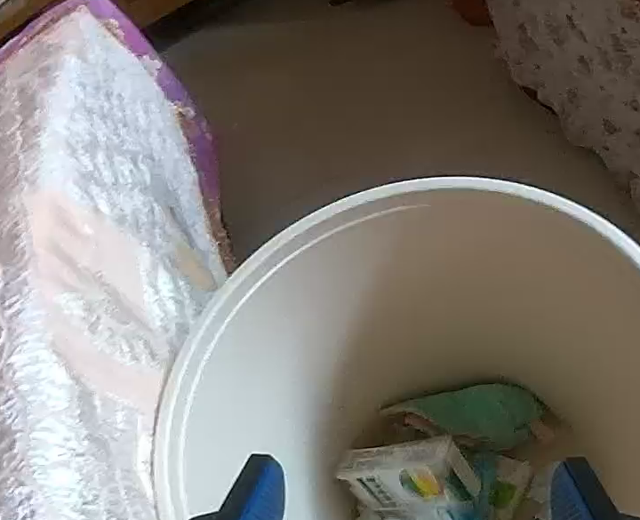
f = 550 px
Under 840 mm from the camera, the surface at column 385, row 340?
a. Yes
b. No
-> a
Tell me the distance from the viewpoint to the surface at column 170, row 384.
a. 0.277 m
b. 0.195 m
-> a
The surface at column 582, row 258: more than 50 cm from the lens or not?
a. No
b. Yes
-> a
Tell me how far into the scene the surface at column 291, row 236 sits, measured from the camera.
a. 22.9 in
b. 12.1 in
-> b
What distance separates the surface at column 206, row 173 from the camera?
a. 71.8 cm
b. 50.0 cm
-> a
